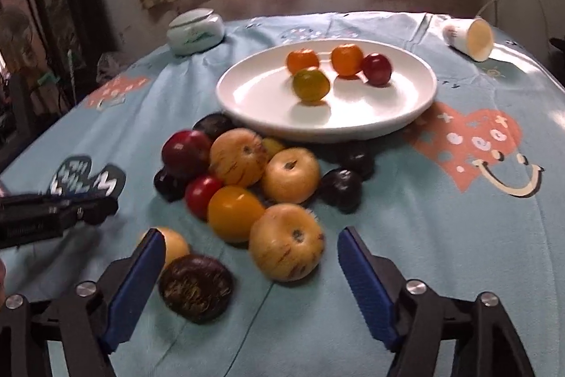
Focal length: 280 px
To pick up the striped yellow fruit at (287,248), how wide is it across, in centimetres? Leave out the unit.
4.4
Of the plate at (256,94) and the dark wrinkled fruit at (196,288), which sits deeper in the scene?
plate
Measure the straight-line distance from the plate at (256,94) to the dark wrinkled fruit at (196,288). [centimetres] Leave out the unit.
25.6
